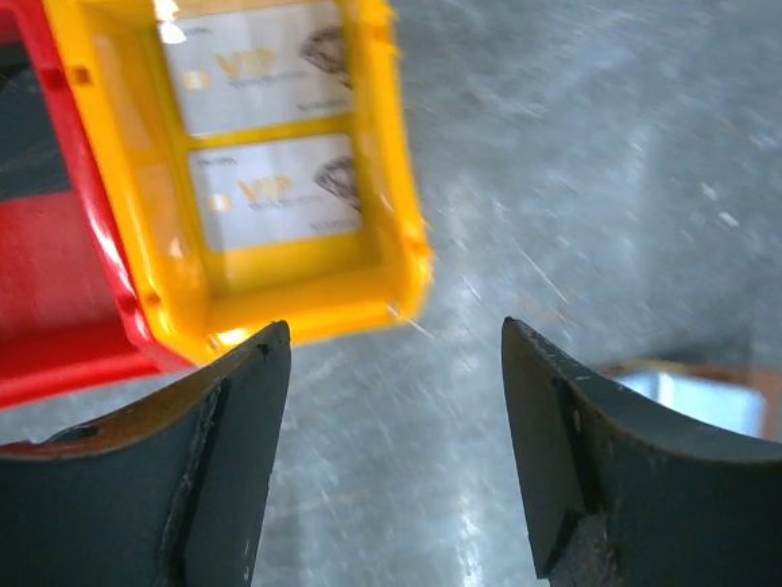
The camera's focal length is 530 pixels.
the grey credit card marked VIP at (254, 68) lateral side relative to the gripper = Left
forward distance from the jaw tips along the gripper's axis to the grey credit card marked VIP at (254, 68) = 16.2 cm
